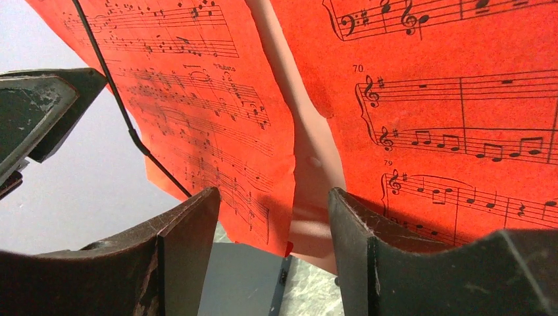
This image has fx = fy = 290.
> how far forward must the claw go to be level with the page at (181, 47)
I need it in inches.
1.9 inches.
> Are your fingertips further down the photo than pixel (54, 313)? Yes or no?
No.
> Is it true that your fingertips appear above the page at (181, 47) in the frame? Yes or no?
No.
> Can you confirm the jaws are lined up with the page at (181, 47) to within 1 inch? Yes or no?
No.
